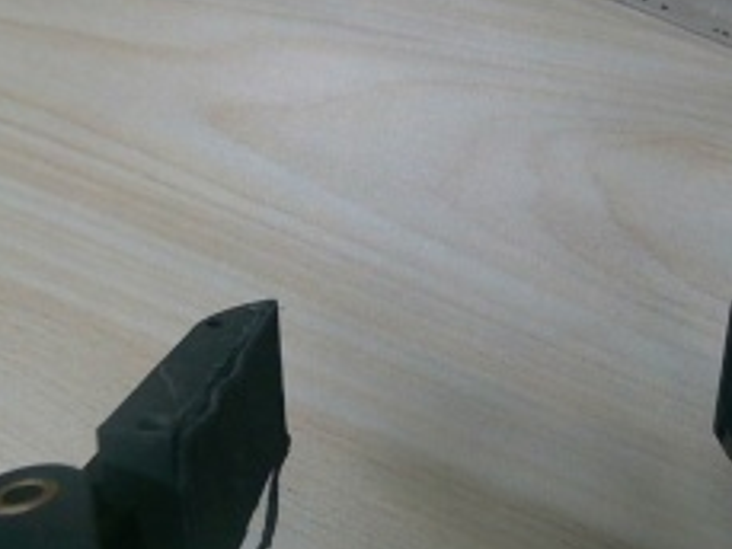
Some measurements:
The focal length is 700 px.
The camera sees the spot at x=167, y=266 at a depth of 15.5 cm.
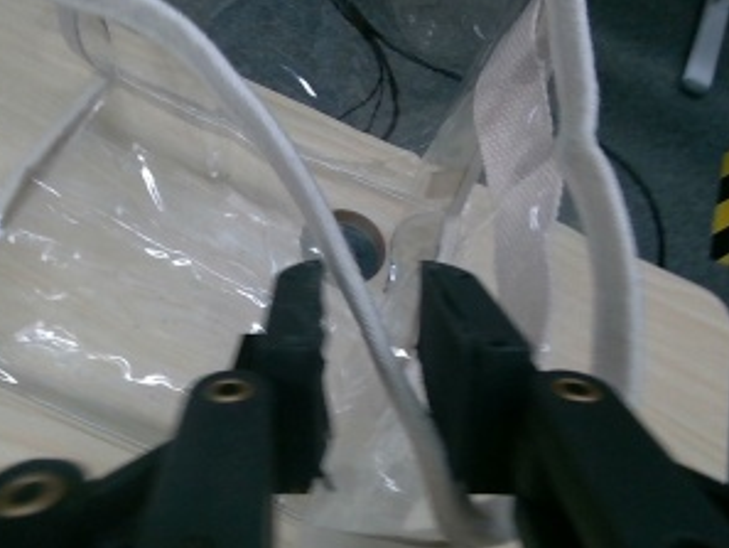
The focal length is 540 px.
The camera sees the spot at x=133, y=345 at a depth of 26.7 cm.
